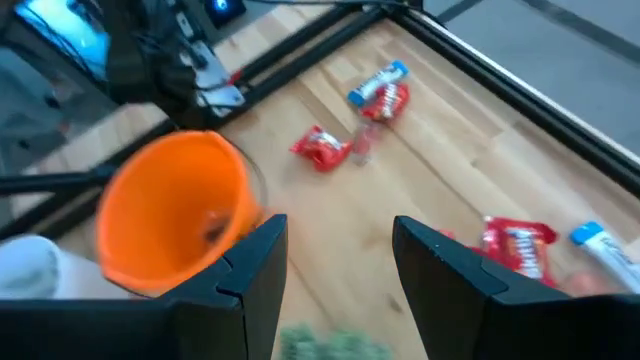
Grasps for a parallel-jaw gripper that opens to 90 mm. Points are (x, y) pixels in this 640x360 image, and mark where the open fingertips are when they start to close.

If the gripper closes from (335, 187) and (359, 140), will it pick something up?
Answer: No

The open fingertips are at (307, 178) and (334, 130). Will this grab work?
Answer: Yes

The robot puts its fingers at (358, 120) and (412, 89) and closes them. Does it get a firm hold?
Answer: Yes

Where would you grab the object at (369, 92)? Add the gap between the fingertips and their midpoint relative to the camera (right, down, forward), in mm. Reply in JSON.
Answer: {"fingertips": [[358, 119], [409, 86]], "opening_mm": 90, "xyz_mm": [94, -106, 465]}

